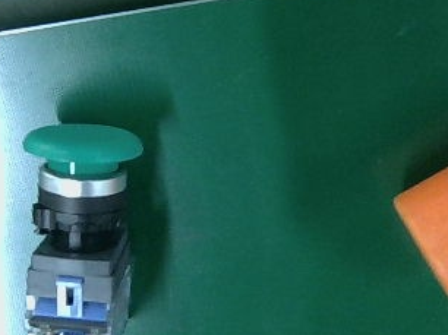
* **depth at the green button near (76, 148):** 0.21 m.
